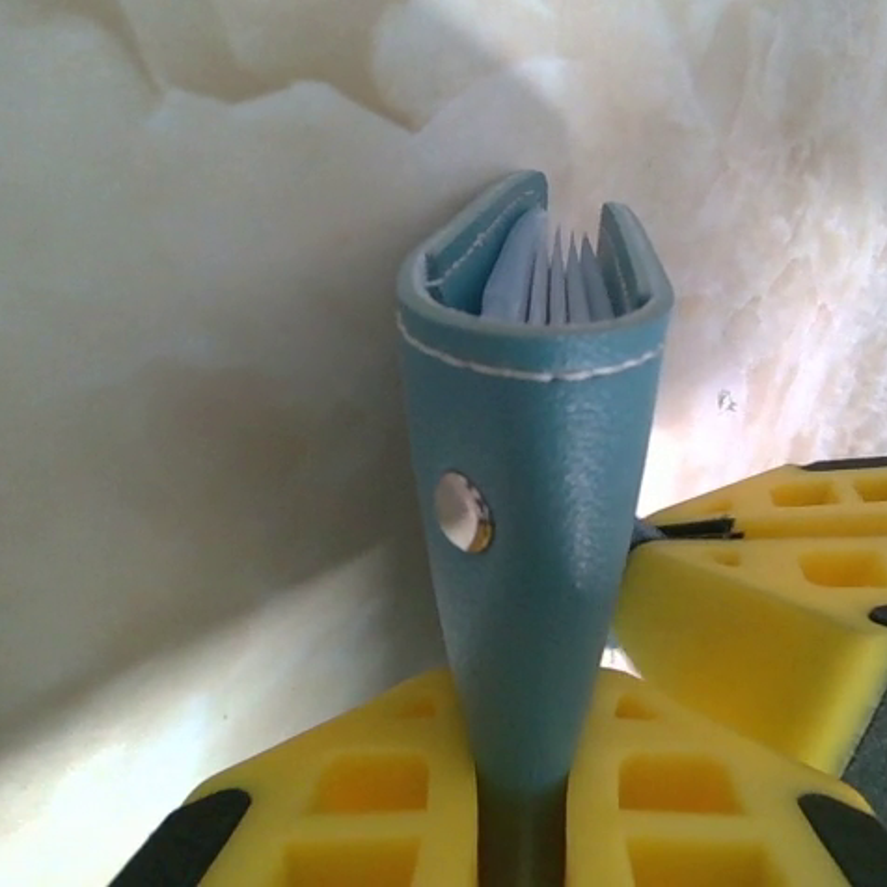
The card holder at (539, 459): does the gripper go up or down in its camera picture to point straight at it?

Should be up.

